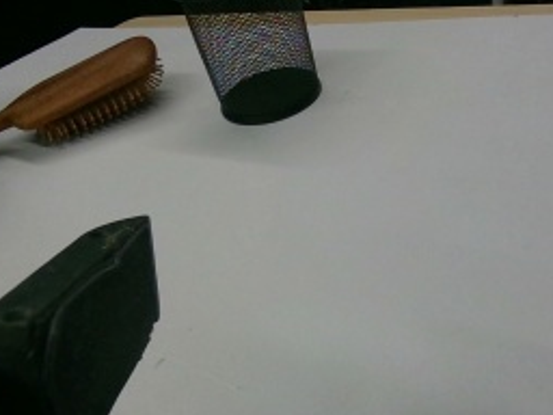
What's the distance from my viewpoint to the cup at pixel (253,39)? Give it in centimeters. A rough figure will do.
Maybe 31 cm.

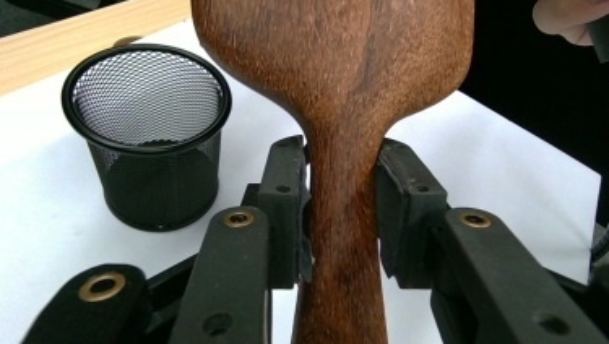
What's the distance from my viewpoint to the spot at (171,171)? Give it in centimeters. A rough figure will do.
Maybe 21 cm.

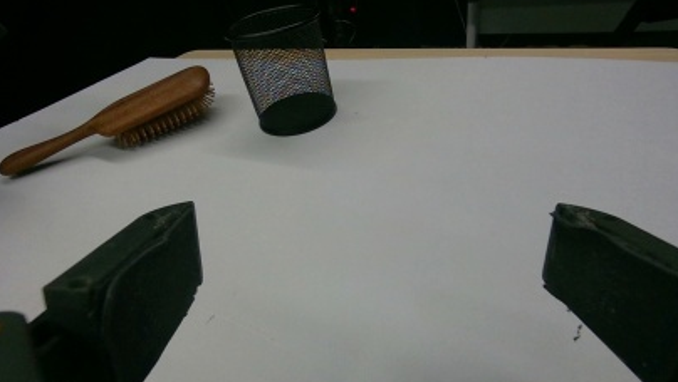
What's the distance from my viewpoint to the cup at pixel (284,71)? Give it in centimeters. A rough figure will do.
Maybe 32 cm.

